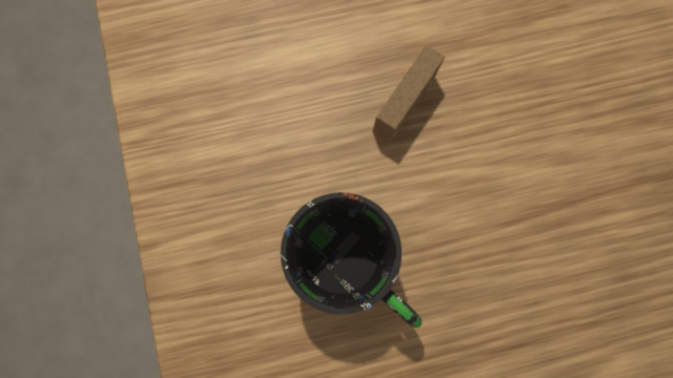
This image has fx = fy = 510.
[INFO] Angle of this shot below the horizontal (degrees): 81
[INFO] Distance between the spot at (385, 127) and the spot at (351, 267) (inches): 5
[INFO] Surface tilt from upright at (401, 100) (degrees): 90
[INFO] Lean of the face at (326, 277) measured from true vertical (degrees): 90
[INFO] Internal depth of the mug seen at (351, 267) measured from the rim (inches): 3
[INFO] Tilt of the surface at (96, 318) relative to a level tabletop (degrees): 0
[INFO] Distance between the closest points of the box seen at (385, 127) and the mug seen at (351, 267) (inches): 3
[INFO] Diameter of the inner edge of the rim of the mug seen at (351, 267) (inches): 3
